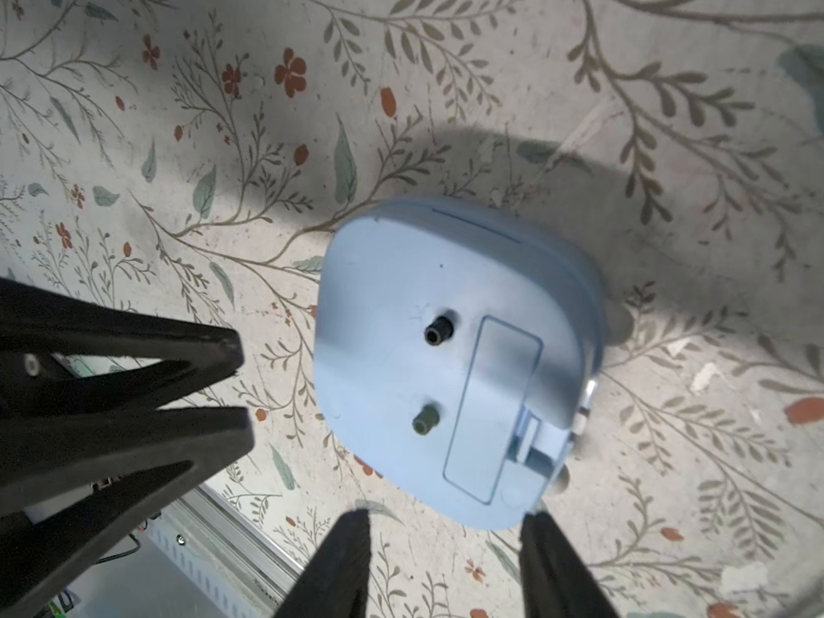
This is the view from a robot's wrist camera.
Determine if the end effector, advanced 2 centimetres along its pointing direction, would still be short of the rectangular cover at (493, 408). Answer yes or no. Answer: yes
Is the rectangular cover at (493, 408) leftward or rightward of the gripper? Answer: right
